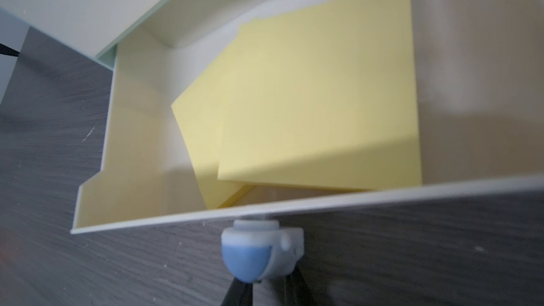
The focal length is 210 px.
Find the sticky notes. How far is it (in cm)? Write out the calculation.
Pixel: (319, 92)
Endpoints: (300, 9), (312, 186)
Size in the image = √((312 − 300)² + (186 − 9)²) = 177 px
Physical size ≈ 6.9 cm
Depth = focal length × physical size ÷ size in the image = 210 × 6.9 ÷ 177 = 8.2 cm
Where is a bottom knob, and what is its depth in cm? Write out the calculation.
Pixel: (252, 252)
Endpoints: (221, 251), (304, 251)
Size in the image = 304 − 221 = 83 px
Physical size ≈ 2.9 cm
Depth = focal length × physical size ÷ size in the image = 210 × 2.9 ÷ 83 = 7.3 cm
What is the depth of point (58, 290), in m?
0.189
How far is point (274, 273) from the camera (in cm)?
7.1
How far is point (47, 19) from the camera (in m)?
0.099
